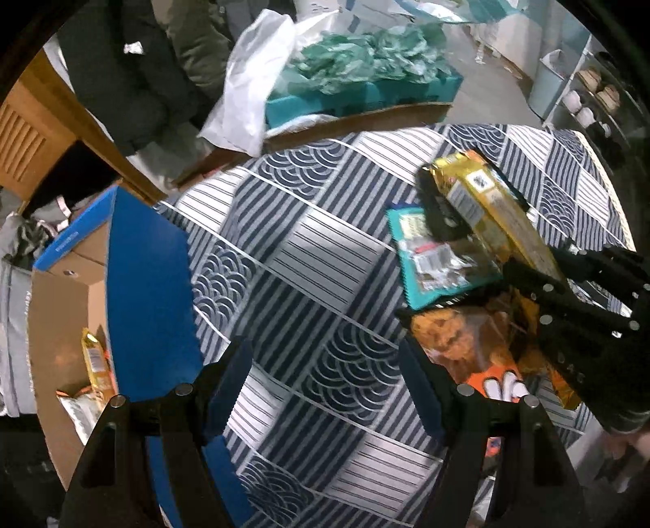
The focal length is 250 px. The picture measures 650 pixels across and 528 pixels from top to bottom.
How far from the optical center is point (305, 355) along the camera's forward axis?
18.6cm

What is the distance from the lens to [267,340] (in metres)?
0.19

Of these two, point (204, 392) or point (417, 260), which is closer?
point (204, 392)

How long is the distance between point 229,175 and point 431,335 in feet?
0.78

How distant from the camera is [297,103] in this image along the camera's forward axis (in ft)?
0.92

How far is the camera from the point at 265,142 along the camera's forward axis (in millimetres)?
325

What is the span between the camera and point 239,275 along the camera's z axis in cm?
20.3

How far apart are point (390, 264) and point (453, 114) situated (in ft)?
2.87

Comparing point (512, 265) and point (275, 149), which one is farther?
point (275, 149)

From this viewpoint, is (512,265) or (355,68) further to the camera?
(355,68)

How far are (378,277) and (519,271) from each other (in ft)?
0.37

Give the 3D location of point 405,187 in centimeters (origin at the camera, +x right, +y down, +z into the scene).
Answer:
(7.9, -8.3, 22.2)

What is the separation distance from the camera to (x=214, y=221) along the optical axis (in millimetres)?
229

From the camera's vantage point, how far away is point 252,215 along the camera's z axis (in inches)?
8.49

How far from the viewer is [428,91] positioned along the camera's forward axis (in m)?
0.30

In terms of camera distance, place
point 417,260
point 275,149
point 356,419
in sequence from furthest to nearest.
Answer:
point 275,149
point 417,260
point 356,419

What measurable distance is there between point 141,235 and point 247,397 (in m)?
0.16

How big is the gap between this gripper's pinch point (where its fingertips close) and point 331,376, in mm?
69

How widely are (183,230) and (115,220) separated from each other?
10.2 centimetres

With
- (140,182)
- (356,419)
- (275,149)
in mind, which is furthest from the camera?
(140,182)

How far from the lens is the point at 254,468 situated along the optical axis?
0.16 m

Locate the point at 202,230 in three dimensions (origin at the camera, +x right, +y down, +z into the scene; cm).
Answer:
(-12.4, -4.4, 23.2)

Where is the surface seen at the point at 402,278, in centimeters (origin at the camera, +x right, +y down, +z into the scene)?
(6.7, 0.5, 20.4)

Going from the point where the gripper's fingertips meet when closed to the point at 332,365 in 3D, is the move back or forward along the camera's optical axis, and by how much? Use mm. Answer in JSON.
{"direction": "forward", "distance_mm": 55}

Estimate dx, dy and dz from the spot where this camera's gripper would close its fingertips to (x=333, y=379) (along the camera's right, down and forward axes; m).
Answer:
(0.008, 0.048, 0.051)

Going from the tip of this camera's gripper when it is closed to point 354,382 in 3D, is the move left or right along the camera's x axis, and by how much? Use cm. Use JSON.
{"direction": "right", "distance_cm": 2.5}

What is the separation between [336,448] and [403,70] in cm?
43.2
